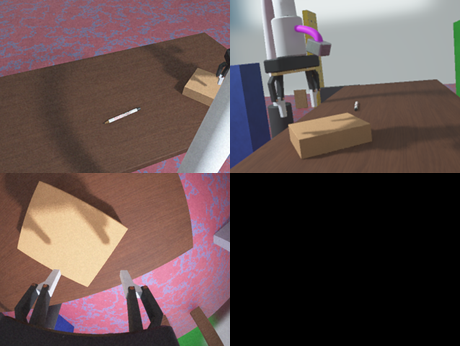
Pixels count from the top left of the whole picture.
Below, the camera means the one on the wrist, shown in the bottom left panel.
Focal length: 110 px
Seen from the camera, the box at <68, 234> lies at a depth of 14.3 cm.
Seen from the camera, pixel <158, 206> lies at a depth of 18.1 cm.
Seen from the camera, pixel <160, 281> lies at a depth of 116.9 cm.
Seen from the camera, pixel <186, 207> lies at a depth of 18.8 cm.
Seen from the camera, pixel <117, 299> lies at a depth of 120.0 cm.
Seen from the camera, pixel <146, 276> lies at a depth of 109.8 cm.
